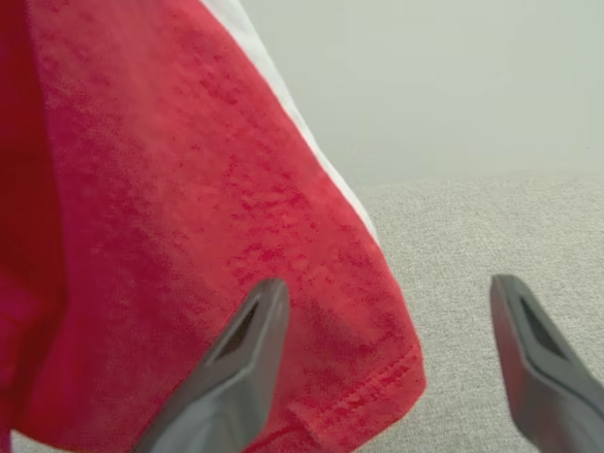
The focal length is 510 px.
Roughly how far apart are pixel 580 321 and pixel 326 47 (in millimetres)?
587

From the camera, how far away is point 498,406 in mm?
231

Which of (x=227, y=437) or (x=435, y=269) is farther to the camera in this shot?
(x=435, y=269)

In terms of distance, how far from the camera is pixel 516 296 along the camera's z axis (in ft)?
0.305

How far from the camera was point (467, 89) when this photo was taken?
30.93 inches

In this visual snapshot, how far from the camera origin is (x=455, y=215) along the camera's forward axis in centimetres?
40.7

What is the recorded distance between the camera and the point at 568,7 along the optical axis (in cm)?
73.2

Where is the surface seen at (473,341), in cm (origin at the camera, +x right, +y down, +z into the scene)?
(9.5, 6.4, 27.1)

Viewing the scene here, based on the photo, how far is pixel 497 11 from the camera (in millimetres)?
735

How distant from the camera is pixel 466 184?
47.3 cm

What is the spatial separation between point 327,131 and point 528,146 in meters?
0.340

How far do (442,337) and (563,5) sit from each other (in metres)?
0.675

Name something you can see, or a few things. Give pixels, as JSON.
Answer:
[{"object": "garment", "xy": [121, 192]}]

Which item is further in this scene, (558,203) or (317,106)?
(317,106)

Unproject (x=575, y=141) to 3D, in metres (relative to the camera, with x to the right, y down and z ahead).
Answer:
(0.466, -0.145, 0.829)

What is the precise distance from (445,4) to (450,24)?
0.028 m

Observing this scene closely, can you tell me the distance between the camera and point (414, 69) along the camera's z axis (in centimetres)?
77.1

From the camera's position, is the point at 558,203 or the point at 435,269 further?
the point at 558,203
